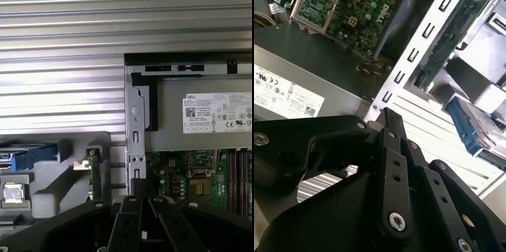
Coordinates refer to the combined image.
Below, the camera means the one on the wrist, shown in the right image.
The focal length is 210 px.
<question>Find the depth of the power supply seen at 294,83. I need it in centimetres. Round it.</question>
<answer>21 cm.</answer>
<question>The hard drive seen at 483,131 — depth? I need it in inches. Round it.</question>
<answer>Approximately 11 in.</answer>
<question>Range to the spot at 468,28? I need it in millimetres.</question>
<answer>The depth is 245 mm.</answer>
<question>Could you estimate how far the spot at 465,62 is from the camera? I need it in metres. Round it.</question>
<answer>About 0.31 m from the camera.</answer>
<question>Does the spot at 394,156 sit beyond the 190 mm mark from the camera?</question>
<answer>no</answer>
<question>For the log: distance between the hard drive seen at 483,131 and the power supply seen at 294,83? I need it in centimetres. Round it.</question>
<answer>It comes to 25 cm.</answer>
